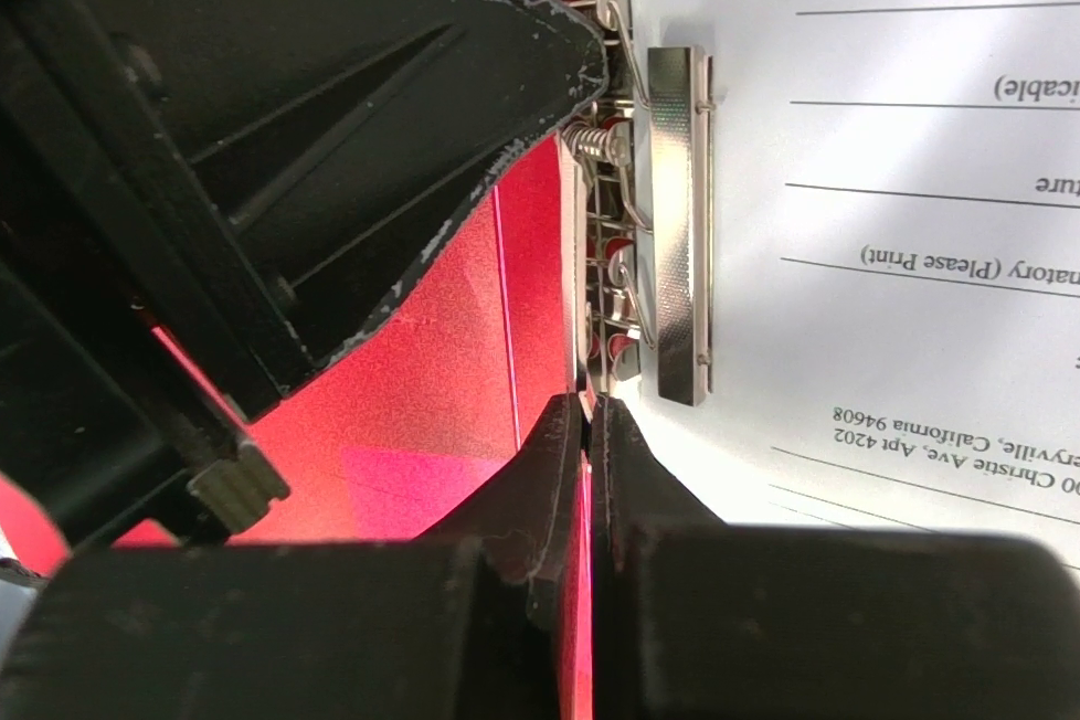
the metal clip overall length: 0.070 metres
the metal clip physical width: 0.011 metres
